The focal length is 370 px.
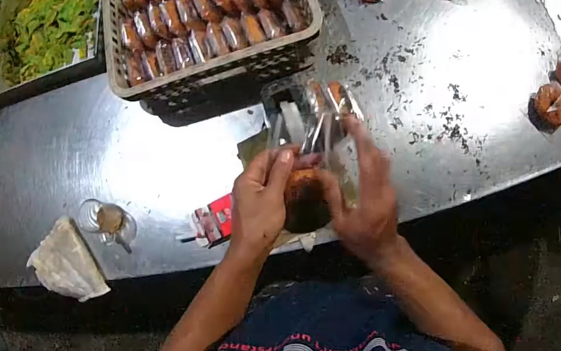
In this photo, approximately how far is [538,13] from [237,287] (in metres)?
0.90

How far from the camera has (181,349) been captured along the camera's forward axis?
41.2 centimetres

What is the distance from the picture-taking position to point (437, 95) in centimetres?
67.7

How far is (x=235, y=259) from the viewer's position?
1.292 feet

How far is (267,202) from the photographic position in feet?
1.31

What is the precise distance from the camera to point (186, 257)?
2.206 ft

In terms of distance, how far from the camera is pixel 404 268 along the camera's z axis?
0.41m

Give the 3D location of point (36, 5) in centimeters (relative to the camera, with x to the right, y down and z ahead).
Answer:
(-65.6, -44.0, 74.0)

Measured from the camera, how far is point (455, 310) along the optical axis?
15.69 inches

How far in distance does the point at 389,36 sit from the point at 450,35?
141 millimetres

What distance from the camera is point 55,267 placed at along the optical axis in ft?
2.27

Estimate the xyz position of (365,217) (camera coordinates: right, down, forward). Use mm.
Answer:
(91, 46, 384)

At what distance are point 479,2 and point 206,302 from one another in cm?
81.7

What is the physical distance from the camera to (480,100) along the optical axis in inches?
25.99

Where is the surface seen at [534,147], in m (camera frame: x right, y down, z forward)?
(0.540, -0.045, 0.639)
